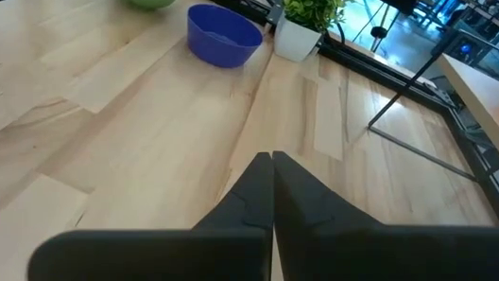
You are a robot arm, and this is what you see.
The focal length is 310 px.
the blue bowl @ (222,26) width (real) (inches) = 3.9
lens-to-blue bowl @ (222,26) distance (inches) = 19.9
